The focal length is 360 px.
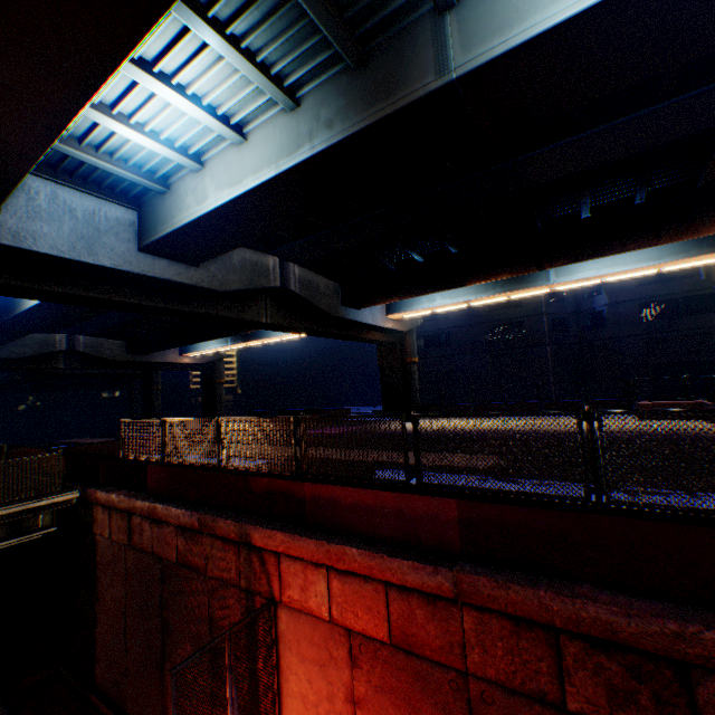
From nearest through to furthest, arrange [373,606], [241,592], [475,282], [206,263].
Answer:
[373,606] → [241,592] → [206,263] → [475,282]

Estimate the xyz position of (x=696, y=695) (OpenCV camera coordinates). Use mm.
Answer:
(3521, 3510, 3713)

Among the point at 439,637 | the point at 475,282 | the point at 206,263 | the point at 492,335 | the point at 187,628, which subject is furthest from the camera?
the point at 492,335

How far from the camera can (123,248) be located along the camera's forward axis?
1127cm

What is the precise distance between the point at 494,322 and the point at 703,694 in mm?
35074

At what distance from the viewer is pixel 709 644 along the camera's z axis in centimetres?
355

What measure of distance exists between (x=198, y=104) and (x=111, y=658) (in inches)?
605

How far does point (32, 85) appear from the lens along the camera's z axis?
18.2 ft

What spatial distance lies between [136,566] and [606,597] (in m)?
11.3

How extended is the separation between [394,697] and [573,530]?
3972 millimetres

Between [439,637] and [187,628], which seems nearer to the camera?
[439,637]

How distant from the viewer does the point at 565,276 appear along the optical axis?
19422mm

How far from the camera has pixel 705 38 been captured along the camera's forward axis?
5.51 metres

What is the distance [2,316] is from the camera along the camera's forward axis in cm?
2003

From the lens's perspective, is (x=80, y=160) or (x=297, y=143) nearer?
(x=297, y=143)

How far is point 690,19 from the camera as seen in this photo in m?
5.19

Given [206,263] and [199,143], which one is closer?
[199,143]

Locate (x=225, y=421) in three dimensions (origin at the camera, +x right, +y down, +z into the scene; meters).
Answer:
(-3.18, 1.54, 8.59)

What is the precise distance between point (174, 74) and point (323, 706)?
489 inches

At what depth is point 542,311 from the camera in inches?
1341

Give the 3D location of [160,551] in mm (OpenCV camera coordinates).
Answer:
(-5180, 5091, 9391)

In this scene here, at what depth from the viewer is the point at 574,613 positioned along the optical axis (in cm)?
418

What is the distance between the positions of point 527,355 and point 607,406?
12.7 metres
